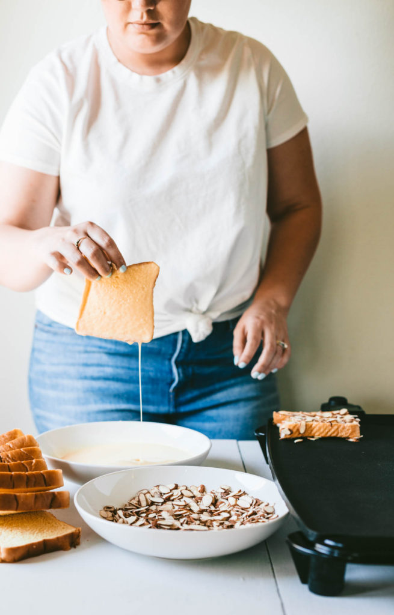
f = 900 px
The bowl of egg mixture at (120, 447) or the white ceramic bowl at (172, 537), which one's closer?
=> the white ceramic bowl
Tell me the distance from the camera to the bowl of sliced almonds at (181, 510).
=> about 1.00 metres
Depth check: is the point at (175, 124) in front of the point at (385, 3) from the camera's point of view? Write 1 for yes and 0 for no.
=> 1
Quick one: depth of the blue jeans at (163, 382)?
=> about 1.44 metres
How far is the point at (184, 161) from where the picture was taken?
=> about 1.42 metres
